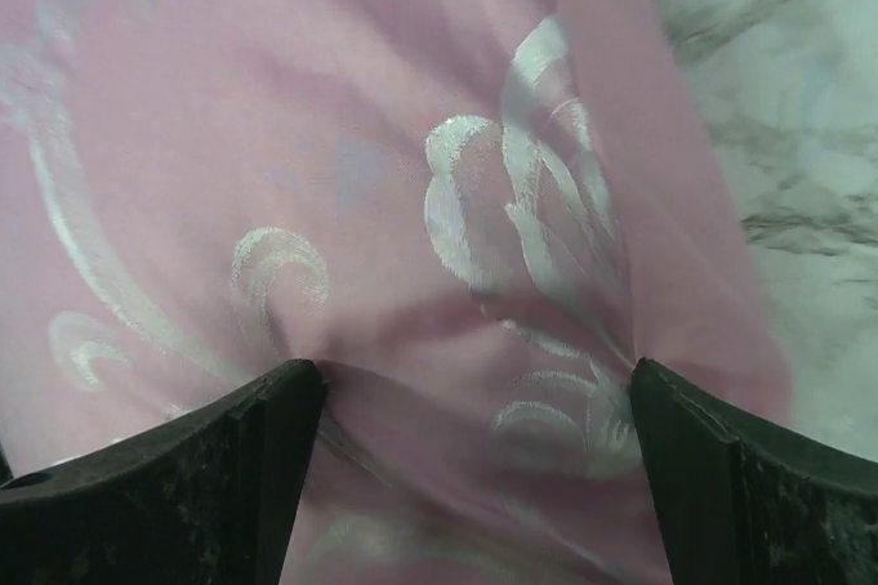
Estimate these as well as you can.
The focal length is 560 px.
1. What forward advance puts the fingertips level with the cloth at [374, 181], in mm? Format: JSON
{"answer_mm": 28}
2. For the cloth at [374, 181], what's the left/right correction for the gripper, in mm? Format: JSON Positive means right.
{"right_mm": -23}
